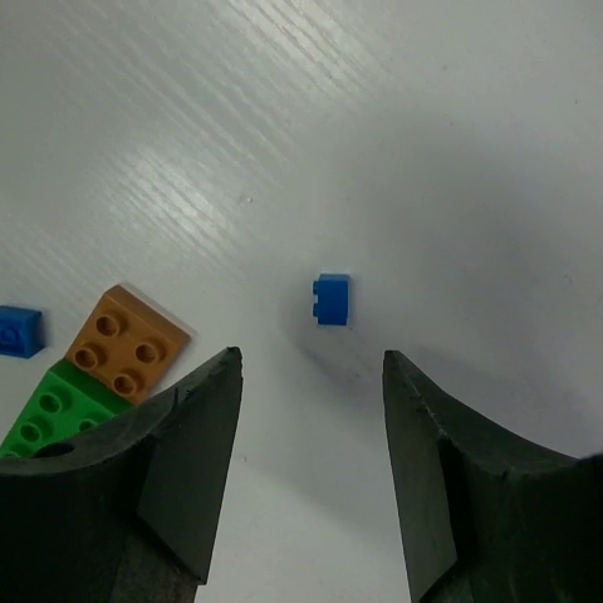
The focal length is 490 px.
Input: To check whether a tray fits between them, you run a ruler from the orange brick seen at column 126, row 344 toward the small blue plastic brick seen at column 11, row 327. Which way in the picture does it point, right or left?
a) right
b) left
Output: b)
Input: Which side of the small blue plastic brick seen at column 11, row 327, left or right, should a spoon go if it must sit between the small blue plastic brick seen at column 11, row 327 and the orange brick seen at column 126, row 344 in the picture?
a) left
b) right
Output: b)
